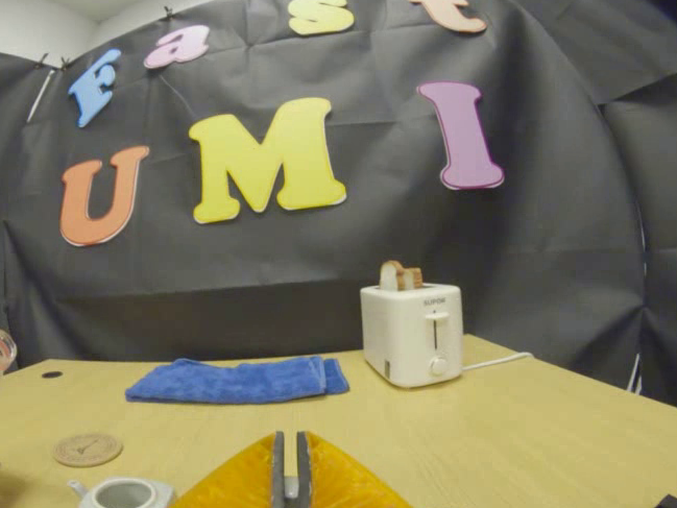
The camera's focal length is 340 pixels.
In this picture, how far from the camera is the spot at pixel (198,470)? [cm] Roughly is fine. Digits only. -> 25
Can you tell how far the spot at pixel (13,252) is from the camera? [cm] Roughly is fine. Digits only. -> 78
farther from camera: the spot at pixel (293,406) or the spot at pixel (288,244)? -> spot at pixel (288,244)
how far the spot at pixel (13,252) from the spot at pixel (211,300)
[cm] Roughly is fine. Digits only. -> 82
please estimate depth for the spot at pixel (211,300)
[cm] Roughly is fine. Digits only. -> 76
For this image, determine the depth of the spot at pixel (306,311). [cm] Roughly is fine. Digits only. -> 76
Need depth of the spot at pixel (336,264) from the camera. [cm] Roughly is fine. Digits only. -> 76
